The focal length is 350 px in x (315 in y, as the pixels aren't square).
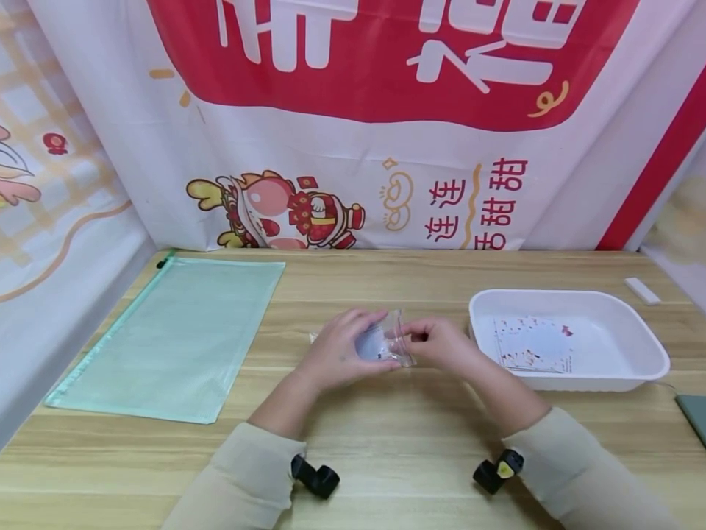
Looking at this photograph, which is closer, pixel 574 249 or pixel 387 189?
pixel 387 189

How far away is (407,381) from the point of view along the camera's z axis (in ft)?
1.642

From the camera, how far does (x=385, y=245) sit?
0.760 metres

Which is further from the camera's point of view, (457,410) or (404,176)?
(404,176)

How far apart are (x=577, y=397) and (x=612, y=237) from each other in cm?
42.1

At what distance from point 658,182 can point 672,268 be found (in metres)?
0.184

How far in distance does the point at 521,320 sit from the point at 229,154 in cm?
58.9

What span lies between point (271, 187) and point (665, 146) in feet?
2.255

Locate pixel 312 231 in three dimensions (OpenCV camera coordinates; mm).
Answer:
(-84, -78, 744)

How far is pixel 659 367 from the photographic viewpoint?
43.7 centimetres

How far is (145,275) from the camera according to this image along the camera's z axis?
0.696m

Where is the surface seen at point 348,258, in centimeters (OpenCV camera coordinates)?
(-0.7, -1.4, 71.8)

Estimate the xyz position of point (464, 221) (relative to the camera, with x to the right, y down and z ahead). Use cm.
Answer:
(23.0, -10.1, 71.9)

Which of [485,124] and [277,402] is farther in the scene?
[485,124]

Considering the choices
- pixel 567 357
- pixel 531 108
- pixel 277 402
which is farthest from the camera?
pixel 531 108

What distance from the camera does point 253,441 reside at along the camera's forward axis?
0.366 m

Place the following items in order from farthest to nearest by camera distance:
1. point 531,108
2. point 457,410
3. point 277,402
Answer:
1. point 531,108
2. point 457,410
3. point 277,402

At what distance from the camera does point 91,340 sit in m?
0.582

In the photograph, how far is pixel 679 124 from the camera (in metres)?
0.537

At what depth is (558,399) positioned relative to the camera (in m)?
0.476

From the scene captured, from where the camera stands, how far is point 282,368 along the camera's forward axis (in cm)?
52.2

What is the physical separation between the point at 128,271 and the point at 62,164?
23.6cm

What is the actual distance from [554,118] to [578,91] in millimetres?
50
